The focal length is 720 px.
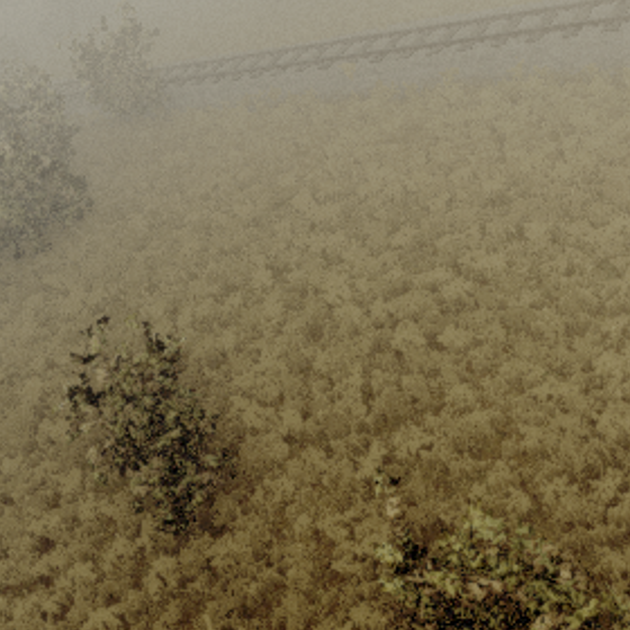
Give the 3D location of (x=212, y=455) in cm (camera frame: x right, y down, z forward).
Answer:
(-165, 220, 1162)

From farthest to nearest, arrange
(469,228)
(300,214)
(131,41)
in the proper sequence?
1. (131,41)
2. (300,214)
3. (469,228)

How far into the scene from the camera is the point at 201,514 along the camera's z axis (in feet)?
38.3

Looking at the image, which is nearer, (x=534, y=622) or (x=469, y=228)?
(x=534, y=622)

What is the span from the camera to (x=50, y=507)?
13.2 meters

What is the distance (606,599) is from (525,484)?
4289 mm

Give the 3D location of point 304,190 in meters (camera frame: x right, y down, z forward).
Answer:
(-0.29, -3.27, 18.31)

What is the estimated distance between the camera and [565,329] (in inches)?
490

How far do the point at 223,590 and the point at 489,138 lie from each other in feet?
41.0

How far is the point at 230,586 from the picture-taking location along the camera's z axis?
10.0m

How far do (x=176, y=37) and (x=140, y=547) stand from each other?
3176 centimetres

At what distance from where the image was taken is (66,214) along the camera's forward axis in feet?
73.5

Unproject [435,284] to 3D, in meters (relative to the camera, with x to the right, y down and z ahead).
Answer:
(2.33, -0.65, 14.17)

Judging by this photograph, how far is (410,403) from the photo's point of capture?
12.3 meters

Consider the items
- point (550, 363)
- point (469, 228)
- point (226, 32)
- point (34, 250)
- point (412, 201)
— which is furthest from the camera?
point (226, 32)

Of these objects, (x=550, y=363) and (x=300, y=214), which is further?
(x=300, y=214)

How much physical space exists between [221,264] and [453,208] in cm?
561

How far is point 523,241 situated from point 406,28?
14.4 m

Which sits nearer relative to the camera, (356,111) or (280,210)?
(280,210)

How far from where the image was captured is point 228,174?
817 inches
